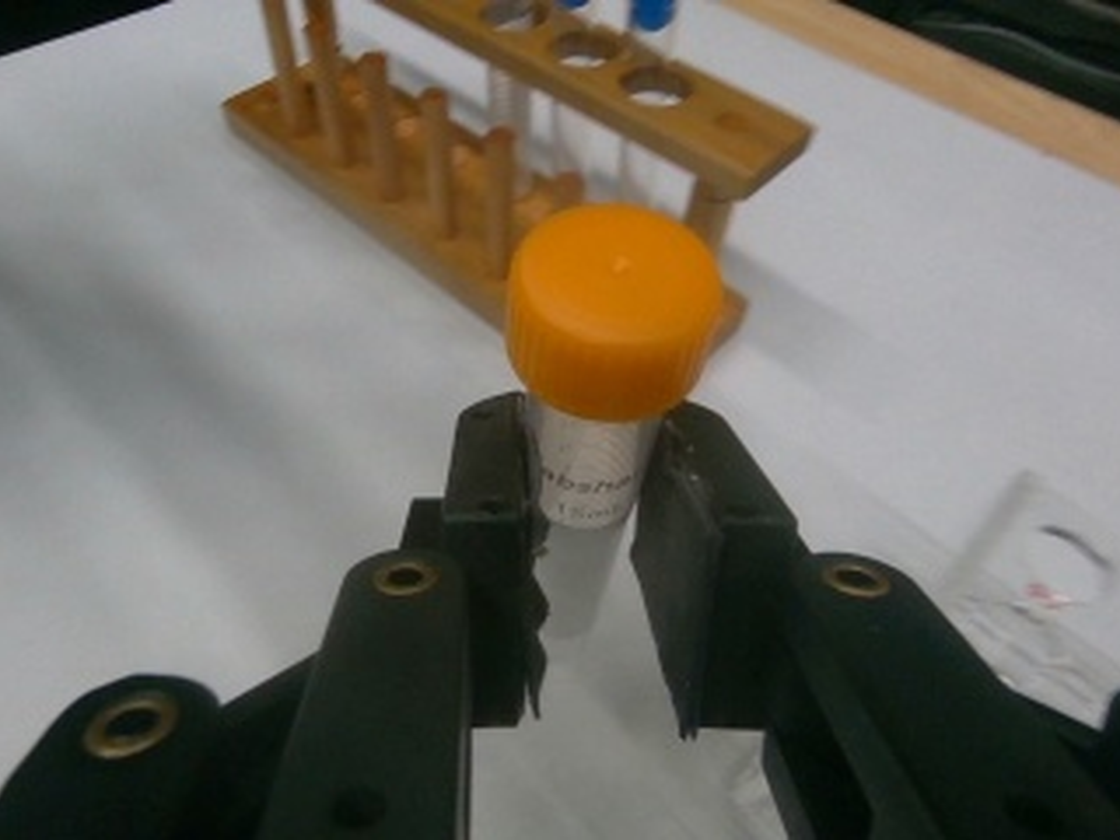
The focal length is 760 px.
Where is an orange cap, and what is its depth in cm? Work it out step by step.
Pixel: (617, 281)
Edge pixels: (600, 416), (626, 208)
Span in pixels = √((626 − 600)² + (416 − 208)²) = 210 px
Actual span ≈ 2.1 cm
Distance = focal length × actual span ÷ span in pixels = 760 × 2.1 ÷ 210 = 7.6 cm
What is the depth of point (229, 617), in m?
0.215
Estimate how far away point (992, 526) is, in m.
0.161
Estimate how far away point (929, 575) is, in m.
0.229
